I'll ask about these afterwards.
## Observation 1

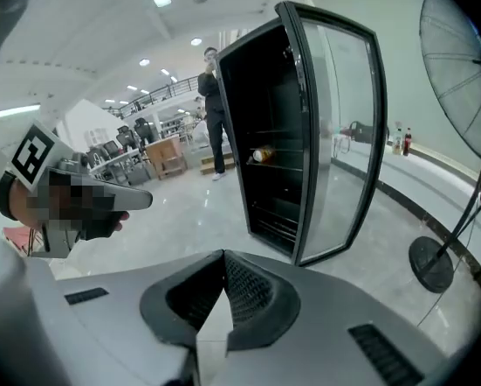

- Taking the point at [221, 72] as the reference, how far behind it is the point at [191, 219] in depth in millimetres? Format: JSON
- {"answer_mm": 766}
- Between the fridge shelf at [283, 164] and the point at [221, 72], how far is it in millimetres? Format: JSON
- {"answer_mm": 489}
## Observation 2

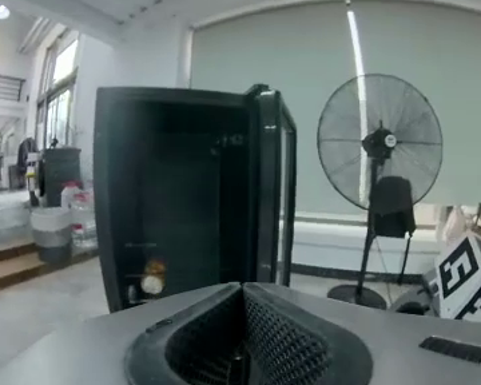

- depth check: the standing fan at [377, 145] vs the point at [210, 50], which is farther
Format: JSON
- {"answer": "point at [210, 50]"}
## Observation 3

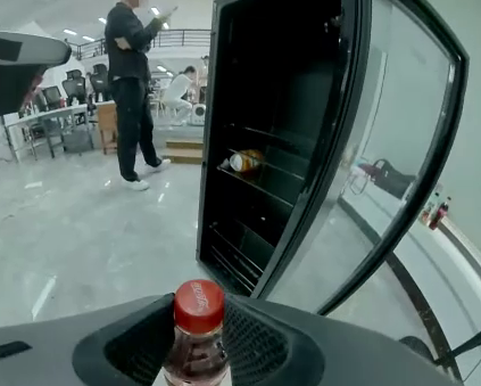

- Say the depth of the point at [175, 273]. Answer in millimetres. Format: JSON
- {"answer_mm": 738}
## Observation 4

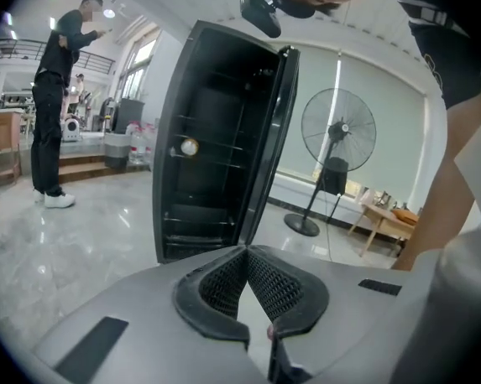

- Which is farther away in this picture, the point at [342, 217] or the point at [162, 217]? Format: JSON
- {"answer": "point at [342, 217]"}
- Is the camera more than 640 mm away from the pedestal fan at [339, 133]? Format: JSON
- {"answer": true}
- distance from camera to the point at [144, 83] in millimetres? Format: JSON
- {"answer_mm": 1761}
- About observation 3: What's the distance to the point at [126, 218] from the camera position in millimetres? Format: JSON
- {"answer_mm": 1002}
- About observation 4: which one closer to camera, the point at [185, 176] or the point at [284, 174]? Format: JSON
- {"answer": "point at [185, 176]"}
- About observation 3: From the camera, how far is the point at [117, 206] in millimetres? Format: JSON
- {"answer_mm": 1100}
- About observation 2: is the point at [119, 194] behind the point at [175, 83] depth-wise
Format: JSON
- {"answer": false}
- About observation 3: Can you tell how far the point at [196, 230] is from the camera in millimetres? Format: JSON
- {"answer_mm": 1055}
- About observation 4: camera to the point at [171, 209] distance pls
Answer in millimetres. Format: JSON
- {"answer_mm": 592}
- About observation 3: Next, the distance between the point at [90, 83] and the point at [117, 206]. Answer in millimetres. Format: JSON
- {"answer_mm": 2798}
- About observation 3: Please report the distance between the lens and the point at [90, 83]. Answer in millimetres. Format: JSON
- {"answer_mm": 2071}
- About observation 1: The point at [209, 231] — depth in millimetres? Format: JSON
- {"answer_mm": 1024}
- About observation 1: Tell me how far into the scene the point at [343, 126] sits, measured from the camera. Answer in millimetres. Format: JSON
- {"answer_mm": 357}
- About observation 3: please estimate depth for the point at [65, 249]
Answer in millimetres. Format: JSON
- {"answer_mm": 643}
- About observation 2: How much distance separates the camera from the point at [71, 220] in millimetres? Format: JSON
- {"answer_mm": 1510}
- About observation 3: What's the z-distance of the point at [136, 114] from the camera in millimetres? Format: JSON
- {"answer_mm": 1192}
